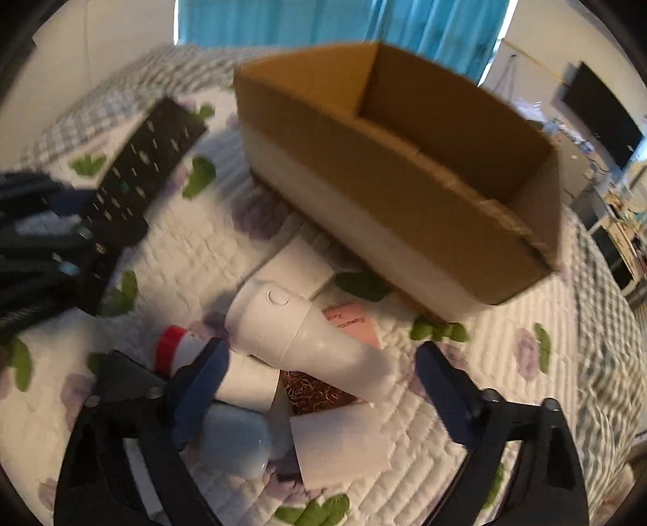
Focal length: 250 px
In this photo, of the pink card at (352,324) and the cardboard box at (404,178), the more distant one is the pink card.
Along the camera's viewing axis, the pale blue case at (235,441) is 11.1 cm out.
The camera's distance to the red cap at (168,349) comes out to 11.7 cm.
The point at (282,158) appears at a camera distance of 13.9 cm.
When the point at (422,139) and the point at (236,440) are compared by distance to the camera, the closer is the point at (236,440).
